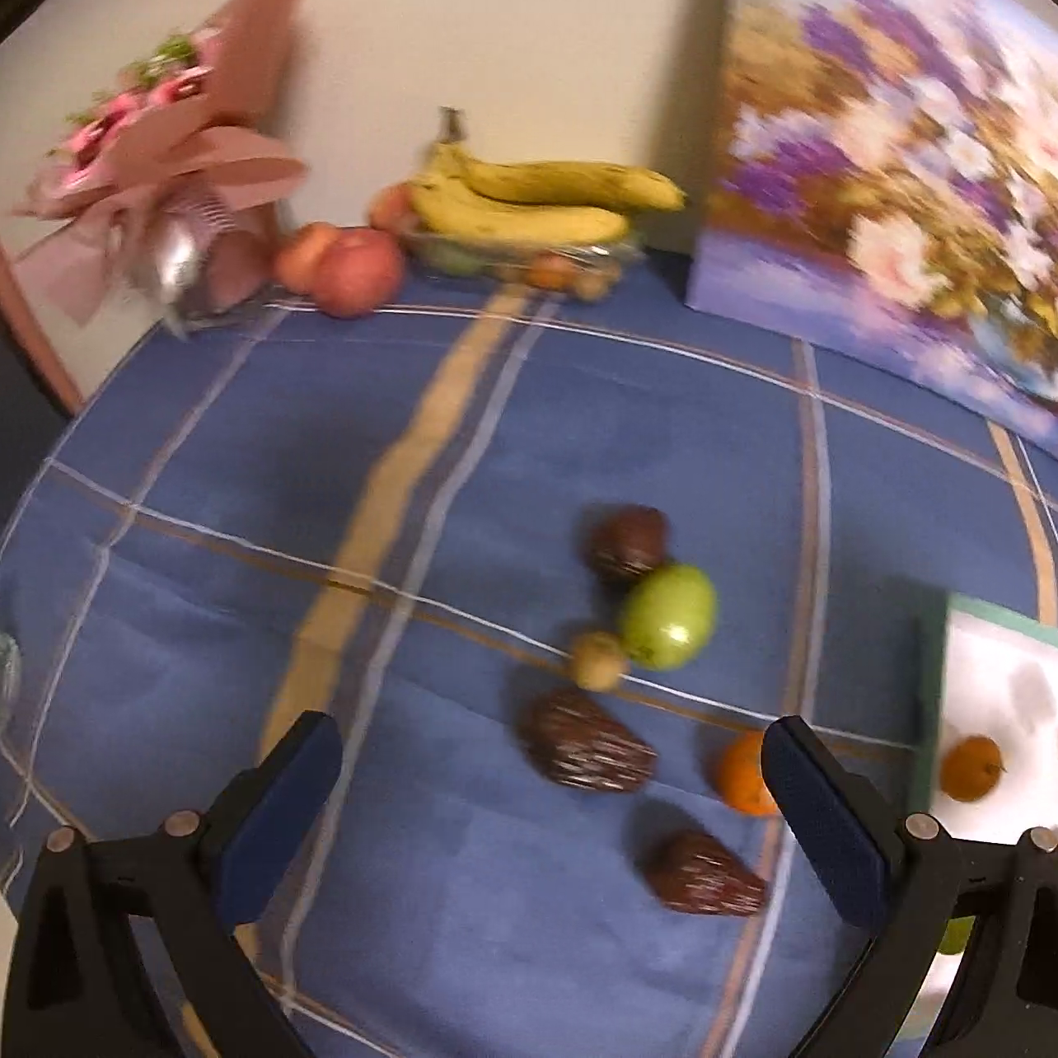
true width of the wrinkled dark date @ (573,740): 3 cm.
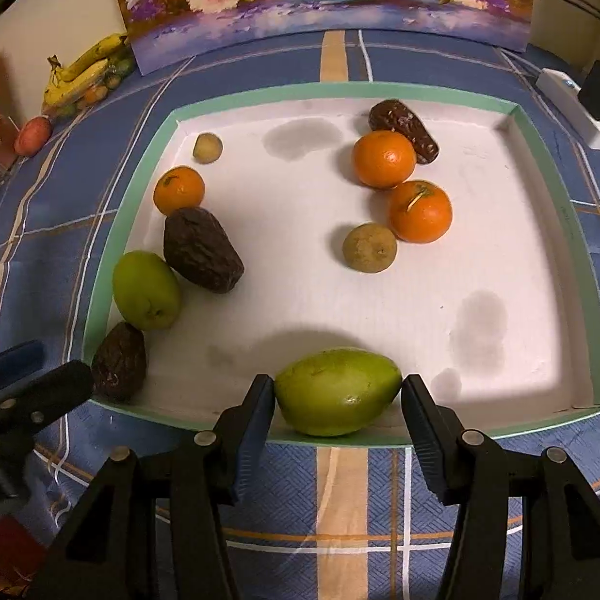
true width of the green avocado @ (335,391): 3 cm.
